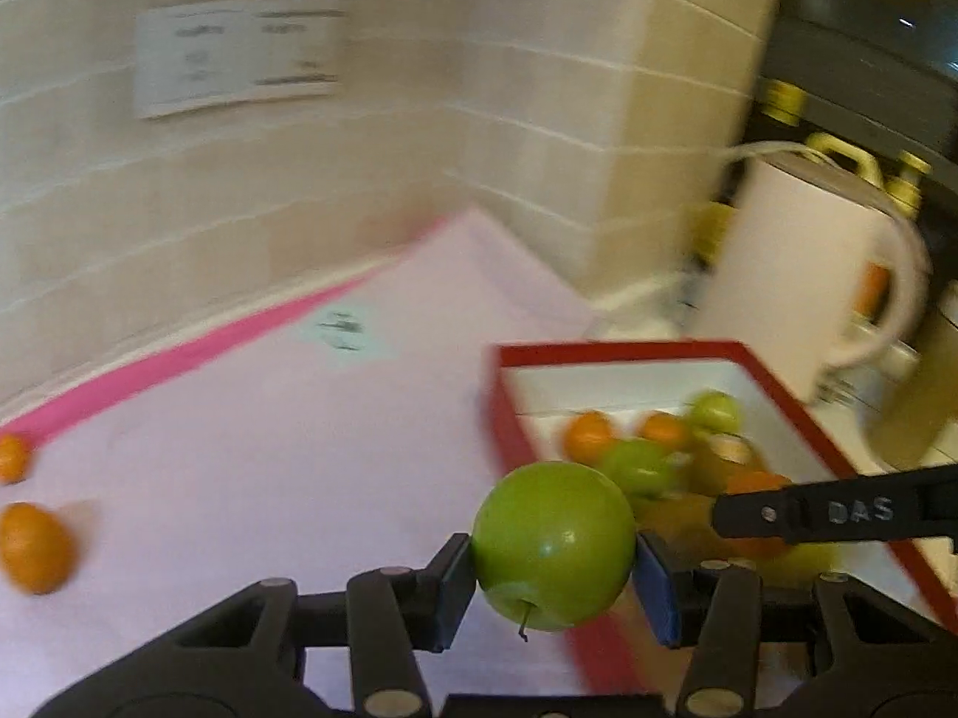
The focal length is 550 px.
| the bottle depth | 0.434 metres |
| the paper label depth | 0.436 metres |
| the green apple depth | 0.131 metres |
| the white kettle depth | 0.454 metres |
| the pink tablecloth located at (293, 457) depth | 0.341 metres |
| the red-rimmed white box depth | 0.411 metres |
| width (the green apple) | 0.043 metres |
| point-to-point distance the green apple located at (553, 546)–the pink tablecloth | 0.272 metres |
